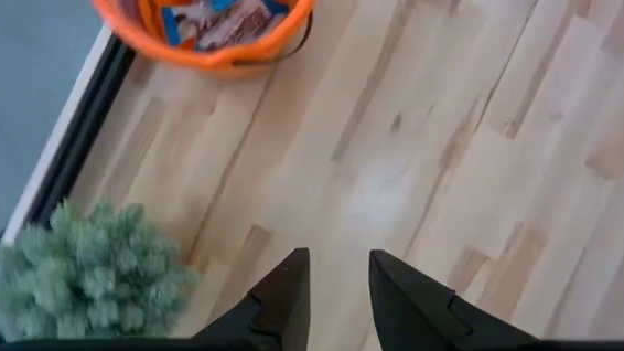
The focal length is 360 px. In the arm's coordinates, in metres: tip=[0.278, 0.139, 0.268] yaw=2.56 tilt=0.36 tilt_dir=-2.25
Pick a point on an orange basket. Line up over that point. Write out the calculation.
Orange basket: at (237, 61)
Spot straight below the gripper: (309, 223)
Offset right in the image: about -0.054 m
Offset up in the image: about 0.117 m
Image right, in the arm's axes = (cos(yaw), sin(yaw)) = (cos(2.56), sin(2.56)) = (-0.836, 0.549)
Image up, in the arm's axes = (-sin(yaw), cos(yaw)) = (-0.549, -0.836)
Move = offset right * image right + offset up * image up = -0.054 * (-0.836, 0.549) + 0.117 * (-0.549, -0.836) = (-0.019, -0.127) m
New position = tip + move = (0.278, 0.139) + (-0.019, -0.127) = (0.259, 0.012) m
Length of the move = sqrt((-0.019)^2 + (-0.127)^2) = 0.128 m
Lined up to begin with (within 0.02 m)? 0.128 >= 0.02, so no
